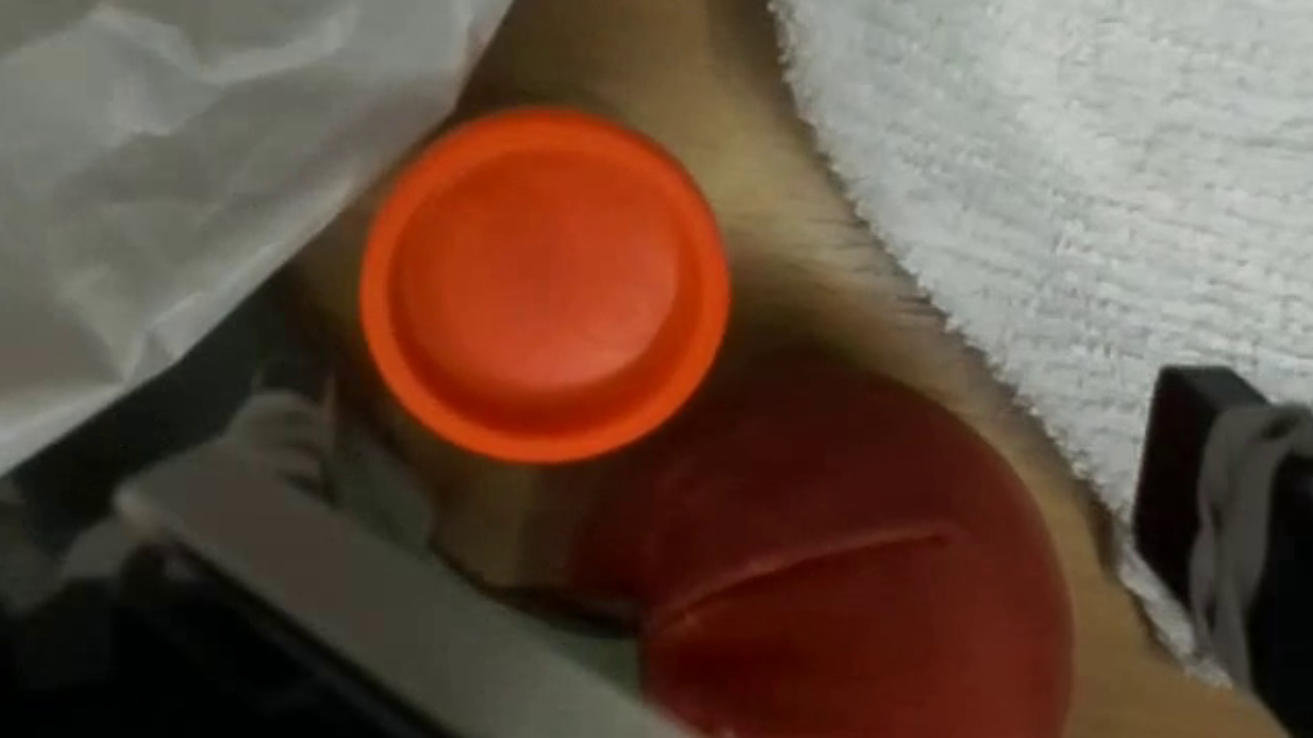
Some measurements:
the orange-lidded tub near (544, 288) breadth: 2 inches.
